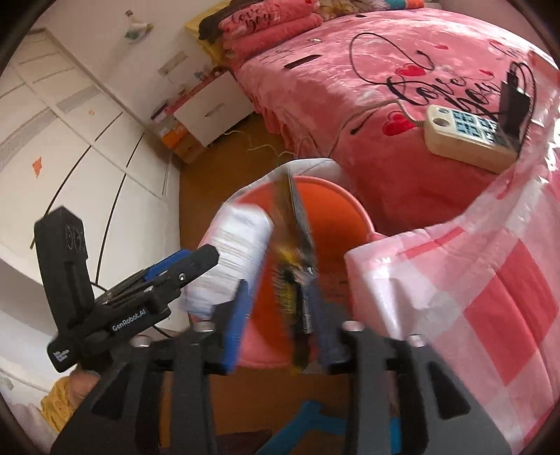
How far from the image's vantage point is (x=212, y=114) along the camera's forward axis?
1.336m

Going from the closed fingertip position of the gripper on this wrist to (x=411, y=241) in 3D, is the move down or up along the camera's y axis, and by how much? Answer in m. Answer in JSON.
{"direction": "up", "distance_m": 0.031}

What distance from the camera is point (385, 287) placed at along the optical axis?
106 millimetres

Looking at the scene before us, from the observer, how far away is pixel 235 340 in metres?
0.076

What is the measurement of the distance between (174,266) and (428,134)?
289 mm

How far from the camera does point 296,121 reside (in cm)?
54.7

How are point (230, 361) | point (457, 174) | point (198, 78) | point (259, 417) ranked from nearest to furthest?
point (230, 361) → point (457, 174) → point (259, 417) → point (198, 78)

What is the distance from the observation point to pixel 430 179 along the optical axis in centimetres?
21.1

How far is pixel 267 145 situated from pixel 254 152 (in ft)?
0.326

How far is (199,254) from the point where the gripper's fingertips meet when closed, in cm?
7.0

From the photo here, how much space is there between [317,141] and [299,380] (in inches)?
27.46

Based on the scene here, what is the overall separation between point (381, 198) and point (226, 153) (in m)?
1.294

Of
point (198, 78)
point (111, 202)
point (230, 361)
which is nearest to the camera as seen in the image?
point (230, 361)

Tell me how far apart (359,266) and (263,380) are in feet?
2.334

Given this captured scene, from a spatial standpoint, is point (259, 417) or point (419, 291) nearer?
point (419, 291)

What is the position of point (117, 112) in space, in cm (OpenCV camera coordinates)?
(-133.7, -97.3, 115.9)

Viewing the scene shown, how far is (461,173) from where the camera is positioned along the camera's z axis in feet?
0.570

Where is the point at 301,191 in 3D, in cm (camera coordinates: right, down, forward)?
(2.3, -4.8, 25.2)

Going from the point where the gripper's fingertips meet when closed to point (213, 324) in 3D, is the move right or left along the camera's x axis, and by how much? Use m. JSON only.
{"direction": "left", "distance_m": 0.029}

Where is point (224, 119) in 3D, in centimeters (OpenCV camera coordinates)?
(-42.8, -82.8, 140.2)

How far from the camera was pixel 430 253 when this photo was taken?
0.109 m

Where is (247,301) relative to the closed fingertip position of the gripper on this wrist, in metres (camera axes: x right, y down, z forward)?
(-0.019, -0.001, -0.024)

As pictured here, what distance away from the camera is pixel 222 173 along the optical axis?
1.279 metres

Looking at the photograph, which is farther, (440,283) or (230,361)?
(440,283)

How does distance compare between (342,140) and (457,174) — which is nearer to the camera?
(457,174)

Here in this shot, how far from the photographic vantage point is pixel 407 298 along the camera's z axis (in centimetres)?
9.4

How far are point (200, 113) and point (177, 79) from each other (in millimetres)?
512
